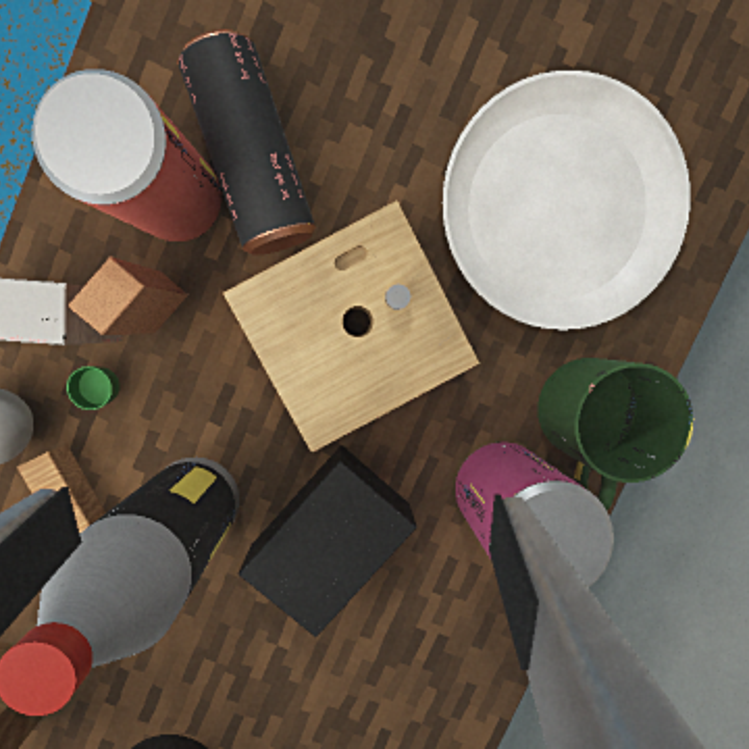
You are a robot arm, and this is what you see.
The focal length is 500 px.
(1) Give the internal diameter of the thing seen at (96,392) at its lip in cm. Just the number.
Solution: 3.0
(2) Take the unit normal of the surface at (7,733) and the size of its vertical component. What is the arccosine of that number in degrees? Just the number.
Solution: 90
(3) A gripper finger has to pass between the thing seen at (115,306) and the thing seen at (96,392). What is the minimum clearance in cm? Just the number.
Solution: 4.2
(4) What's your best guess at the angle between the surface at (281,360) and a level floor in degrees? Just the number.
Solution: 0
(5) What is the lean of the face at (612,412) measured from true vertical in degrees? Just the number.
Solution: 90
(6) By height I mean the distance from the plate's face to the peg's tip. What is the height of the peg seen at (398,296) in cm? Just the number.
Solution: 1.4
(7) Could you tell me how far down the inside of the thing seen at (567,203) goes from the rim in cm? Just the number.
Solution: 1.7
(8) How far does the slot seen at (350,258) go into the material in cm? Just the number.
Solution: 0.8
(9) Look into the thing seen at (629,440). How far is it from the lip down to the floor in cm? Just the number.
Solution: 6.3
